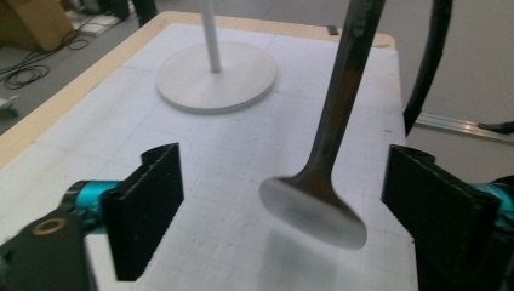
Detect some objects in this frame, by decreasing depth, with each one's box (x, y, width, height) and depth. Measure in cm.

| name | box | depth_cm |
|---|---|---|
| cardboard box | [0, 0, 73, 51] | 168.4 |
| black cable | [0, 17, 118, 73] | 167.1 |
| white round stand | [156, 42, 122, 72] | 44.5 |

